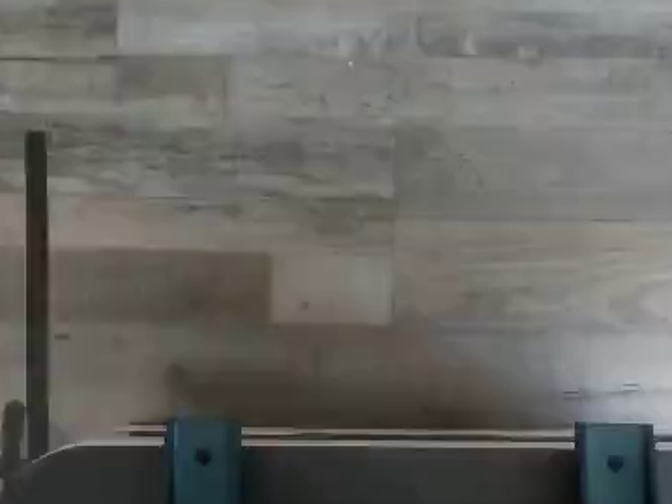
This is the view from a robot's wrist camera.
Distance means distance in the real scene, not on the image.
Prompt: How far would I have to move to get from the spot at <343, 467> to the spot at <603, 137> in a straight line?
Response: 46.2 centimetres

Prompt: The spot at <298, 98> or the spot at <343, 467>, which one's closer?
Response: The spot at <343, 467>

Prompt: Now find how far the spot at <253, 390> is from the spot at <298, 98>.
Response: 26.1 centimetres

Prompt: Depth reading at the spot at <379, 321>?
Response: 98.9 centimetres

